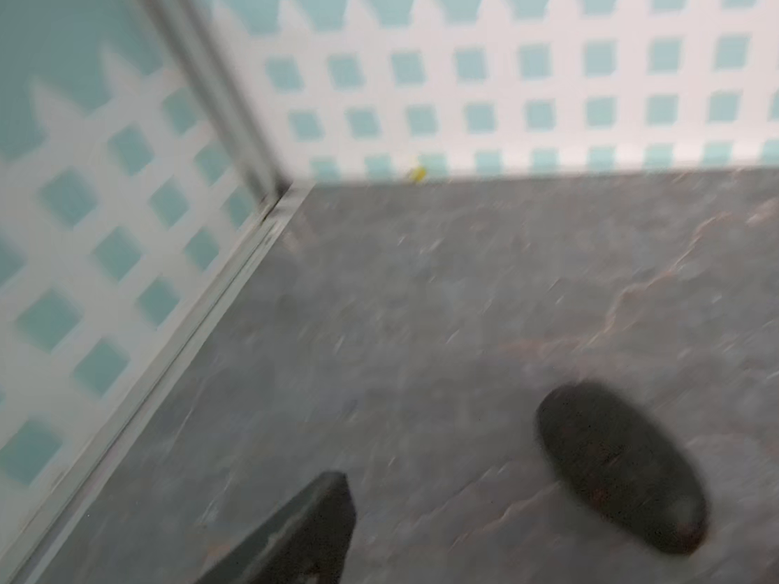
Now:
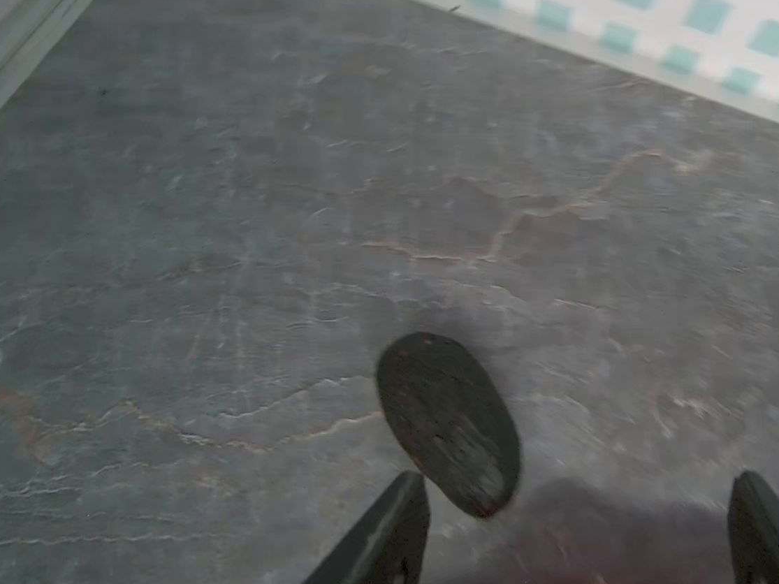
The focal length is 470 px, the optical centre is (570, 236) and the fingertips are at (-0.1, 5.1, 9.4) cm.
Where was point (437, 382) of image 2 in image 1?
[594, 409]
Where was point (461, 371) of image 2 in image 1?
[614, 403]
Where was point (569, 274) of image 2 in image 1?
[685, 326]
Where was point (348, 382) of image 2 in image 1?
[510, 467]
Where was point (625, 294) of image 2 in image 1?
[746, 328]
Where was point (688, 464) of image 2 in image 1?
out of view
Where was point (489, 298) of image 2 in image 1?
[619, 363]
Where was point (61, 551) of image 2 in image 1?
out of view
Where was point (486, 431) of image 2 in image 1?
[658, 449]
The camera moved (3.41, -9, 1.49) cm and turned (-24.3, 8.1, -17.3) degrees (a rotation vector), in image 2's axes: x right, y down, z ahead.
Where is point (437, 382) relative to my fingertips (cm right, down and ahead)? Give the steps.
In image 1: (594, 409)
Lens distortion: small
Without the rotation = (594, 409) rotated by (24.3, -8.1, 17.3) degrees = (507, 195)
Shift in y = 195 - 382 = -187 px
Pixels from centre = 195 - 236 = -41 px
Depth = (focal length · move down - pixels from centre · move ahead) / shift = (470 · (-9) - (-41) · 1.49) / (-187) = (-4230 - (-61.09)) / (-187) = -4168.91 / (-187) = 22.3 cm
Right of the camera ≈ -6.3 cm
Down from the camera ≈ 6.5 cm
From the fingertips = (right, down, depth) - fingertips = (-6.3, 6.5, 22.3) - (-0.1, 5.1, 9.4) = (-6.2, 1.4, 12.9) cm
Between the fingers? no
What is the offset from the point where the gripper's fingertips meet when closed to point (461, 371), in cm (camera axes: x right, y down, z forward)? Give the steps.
In image 1: (614, 403)
Lens distortion: small
Without the rotation = (614, 403) rotated by (24.3, -8.1, 17.3) degrees = (527, 195)
Shift in y = 195 - 371 = -176 px
Pixels from centre = 195 - 236 = -41 px
Depth = (focal length · move down - pixels from centre · move ahead) / shift = (470 · (-9) - (-41) · 1.49) / (-176) = (-4230 - (-61.09)) / (-176) = -4168.91 / (-176) = 23.7 cm
Right of the camera ≈ -5.5 cm
Down from the camera ≈ 6.4 cm
From the fingertips = (right, down, depth) - fingertips = (-5.5, 6.4, 23.7) - (-0.1, 5.1, 9.4) = (-5.4, 1.3, 14.3) cm
Between the fingers? no
